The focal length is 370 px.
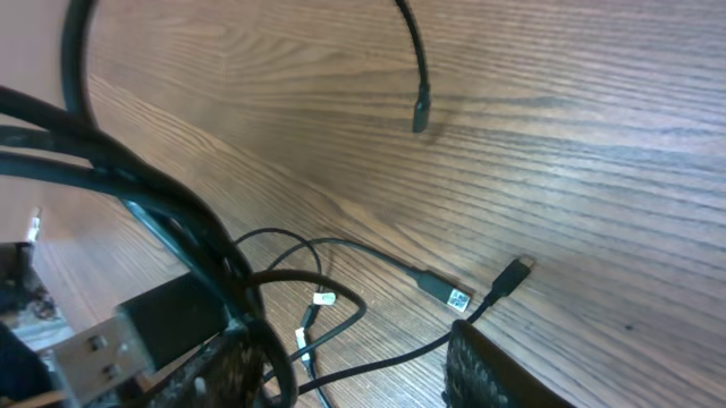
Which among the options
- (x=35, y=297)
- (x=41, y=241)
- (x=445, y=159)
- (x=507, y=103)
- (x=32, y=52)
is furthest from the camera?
(x=35, y=297)

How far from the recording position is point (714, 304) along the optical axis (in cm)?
18.8

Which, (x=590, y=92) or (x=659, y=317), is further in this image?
(x=590, y=92)

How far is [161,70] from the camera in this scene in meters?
0.501

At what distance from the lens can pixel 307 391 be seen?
336 mm

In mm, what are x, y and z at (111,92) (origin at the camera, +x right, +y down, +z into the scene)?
(-399, -177, 587)

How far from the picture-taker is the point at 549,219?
0.760 ft

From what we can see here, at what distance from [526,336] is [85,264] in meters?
0.691

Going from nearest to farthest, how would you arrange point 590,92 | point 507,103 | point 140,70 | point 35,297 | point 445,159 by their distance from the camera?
point 590,92 < point 507,103 < point 445,159 < point 140,70 < point 35,297

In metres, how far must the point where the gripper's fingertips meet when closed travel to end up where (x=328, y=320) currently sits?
0.243

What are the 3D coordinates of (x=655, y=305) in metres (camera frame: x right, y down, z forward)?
(0.163, 0.057, 0.201)

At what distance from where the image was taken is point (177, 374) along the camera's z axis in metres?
0.063

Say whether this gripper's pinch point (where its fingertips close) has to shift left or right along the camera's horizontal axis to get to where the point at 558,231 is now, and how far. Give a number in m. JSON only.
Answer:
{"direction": "right", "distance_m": 0.124}

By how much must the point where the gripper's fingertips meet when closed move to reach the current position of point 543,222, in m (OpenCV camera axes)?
(0.117, -0.022, 0.138)

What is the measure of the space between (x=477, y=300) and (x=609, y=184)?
0.362 ft

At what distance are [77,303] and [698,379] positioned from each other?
31.61 inches

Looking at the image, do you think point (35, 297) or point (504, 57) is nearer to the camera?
point (504, 57)

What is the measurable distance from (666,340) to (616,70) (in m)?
0.154

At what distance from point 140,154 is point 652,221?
0.582 m

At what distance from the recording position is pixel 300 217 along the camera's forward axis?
0.349 m

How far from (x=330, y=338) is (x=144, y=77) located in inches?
18.15

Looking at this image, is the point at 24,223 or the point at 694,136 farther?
the point at 24,223

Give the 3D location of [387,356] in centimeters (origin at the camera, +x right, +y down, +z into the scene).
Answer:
(2.2, 12.3, 29.2)

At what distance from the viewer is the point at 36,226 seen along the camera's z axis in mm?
757

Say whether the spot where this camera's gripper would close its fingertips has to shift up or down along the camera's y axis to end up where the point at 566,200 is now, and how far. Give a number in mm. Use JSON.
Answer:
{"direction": "up", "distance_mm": 36}

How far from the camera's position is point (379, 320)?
0.974 feet

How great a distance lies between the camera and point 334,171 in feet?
1.076
